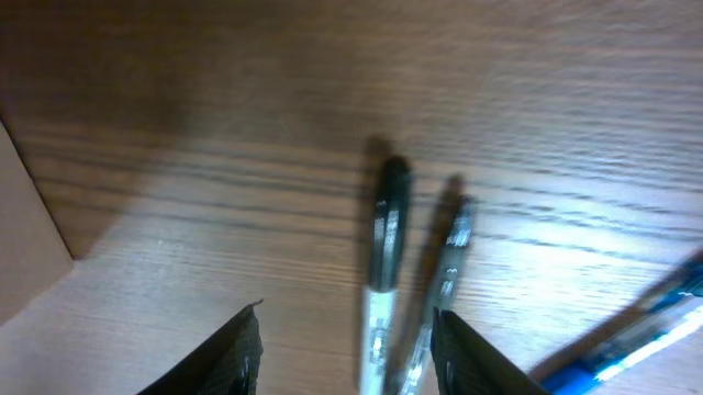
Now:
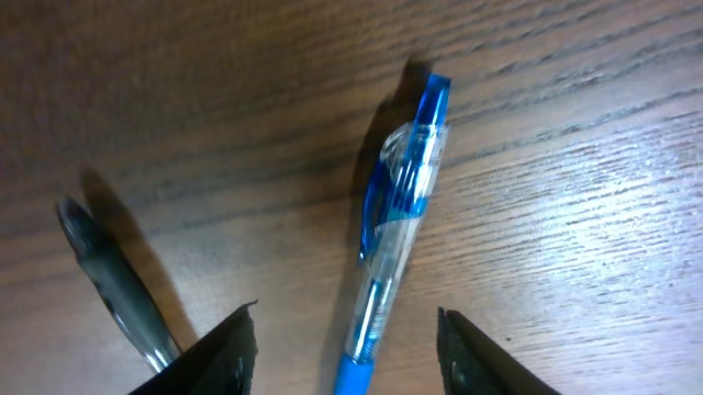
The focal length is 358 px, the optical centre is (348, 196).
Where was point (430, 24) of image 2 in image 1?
out of view
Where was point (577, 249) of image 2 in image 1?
out of view
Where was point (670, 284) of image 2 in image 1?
out of view
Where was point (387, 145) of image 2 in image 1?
out of view
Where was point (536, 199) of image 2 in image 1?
out of view
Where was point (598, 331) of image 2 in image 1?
out of view
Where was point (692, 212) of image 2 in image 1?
out of view
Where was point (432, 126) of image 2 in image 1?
out of view
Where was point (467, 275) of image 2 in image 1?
out of view
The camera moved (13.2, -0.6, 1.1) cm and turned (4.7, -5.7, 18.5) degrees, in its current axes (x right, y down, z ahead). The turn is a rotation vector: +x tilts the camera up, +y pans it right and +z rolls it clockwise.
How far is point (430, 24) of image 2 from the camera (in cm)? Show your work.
Match in image 1: out of view, so can't triangulate
Depth ≈ 8.1 cm
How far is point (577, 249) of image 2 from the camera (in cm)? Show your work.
Match in image 1: out of view, so can't triangulate
Depth ≈ 10.3 cm
